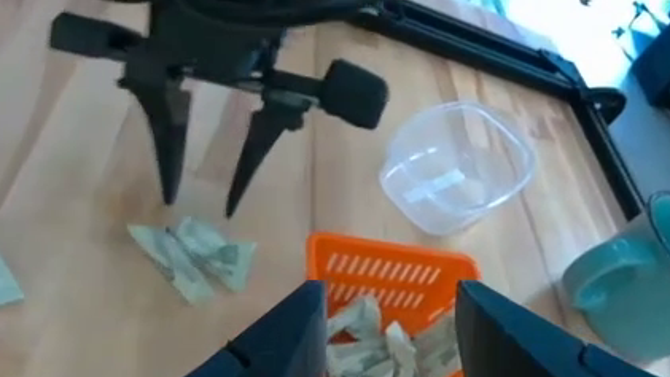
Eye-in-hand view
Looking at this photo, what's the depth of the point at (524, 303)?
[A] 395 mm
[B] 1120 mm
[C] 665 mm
A

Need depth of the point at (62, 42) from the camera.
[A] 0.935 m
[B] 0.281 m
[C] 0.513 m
B

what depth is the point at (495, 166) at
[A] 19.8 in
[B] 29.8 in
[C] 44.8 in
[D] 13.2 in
A

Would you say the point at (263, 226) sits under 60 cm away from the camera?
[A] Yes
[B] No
A

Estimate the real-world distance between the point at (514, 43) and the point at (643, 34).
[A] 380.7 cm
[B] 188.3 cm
A

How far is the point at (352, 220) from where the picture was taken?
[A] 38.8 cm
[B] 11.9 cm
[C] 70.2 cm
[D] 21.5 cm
A

